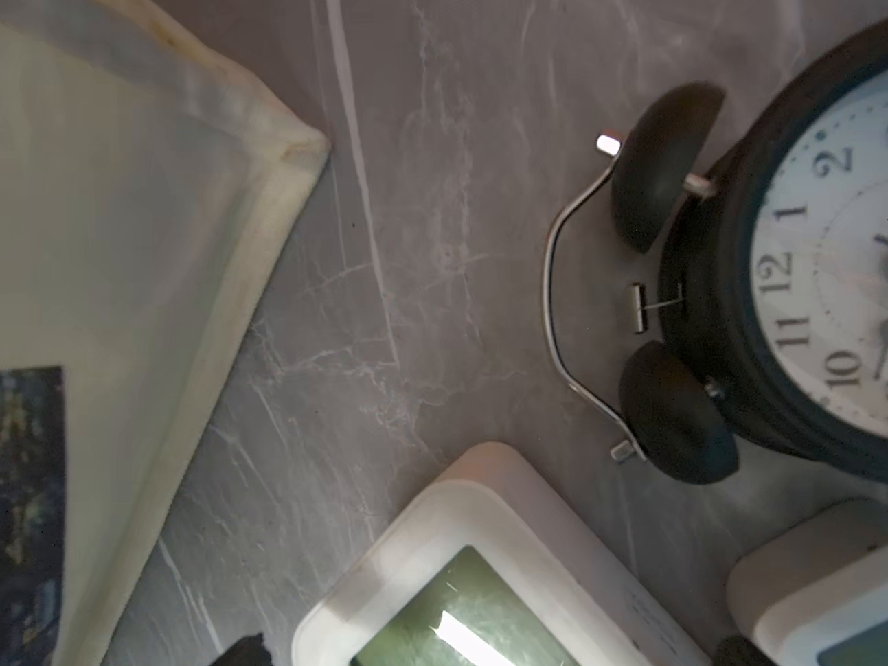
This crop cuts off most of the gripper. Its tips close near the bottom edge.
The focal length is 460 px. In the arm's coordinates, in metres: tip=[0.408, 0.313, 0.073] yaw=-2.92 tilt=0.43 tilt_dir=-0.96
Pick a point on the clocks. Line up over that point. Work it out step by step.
Clocks: at (487, 640)
Spot straight below the gripper: (503, 636)
Error right in the picture ≈ -0.003 m
Error up in the picture ≈ -0.001 m
Picture right, in the arm's axes = (cos(yaw), sin(yaw)) = (cos(-2.92), sin(-2.92)) = (-0.976, -0.220)
Picture up, in the arm's axes = (-sin(yaw), cos(yaw)) = (0.220, -0.976)
Move = error right * picture right + error up * picture up = -0.003 * (-0.976, -0.220) + (-0.001) * (0.220, -0.976) = (0.003, 0.002) m
New position = tip + move = (0.408, 0.313) + (0.003, 0.002) = (0.411, 0.315) m
Distance to move = sqrt(0.003^2 + 0.002^2) = 0.004 m
Lined up already (within 0.02 m)? 0.004 < 0.02, so yes
